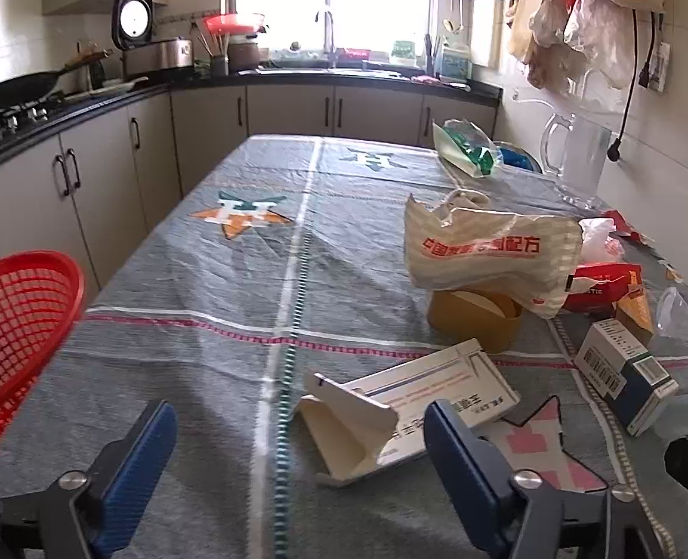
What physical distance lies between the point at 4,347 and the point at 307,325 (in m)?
0.34

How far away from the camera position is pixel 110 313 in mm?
212

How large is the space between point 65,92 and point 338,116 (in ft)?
4.26

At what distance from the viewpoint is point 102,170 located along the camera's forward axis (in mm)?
978

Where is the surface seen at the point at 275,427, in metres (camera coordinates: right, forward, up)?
(-0.032, 0.163, -0.071)

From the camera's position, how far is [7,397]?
0.14 m

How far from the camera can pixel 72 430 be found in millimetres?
139

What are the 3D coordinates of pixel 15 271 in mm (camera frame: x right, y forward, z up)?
(-322, 255, 16)

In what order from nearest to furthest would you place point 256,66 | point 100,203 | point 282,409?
point 282,409 → point 100,203 → point 256,66

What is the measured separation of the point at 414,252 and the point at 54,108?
1.37 m

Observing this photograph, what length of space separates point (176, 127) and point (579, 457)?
5.788 ft

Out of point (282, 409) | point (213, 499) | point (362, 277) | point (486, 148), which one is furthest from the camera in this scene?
point (486, 148)

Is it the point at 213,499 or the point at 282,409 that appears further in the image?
the point at 282,409

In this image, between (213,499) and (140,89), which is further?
(140,89)

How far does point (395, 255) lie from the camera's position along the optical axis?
1.036 ft

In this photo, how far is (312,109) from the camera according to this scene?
143.4 cm

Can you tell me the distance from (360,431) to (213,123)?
161.9 centimetres

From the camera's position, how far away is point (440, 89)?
137.7 cm

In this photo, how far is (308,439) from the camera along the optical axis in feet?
0.53

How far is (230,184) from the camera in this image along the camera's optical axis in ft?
1.37

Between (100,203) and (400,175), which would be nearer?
(400,175)

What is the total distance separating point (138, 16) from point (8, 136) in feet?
3.63

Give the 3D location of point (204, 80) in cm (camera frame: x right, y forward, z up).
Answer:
(-57.4, 134.5, 88.4)
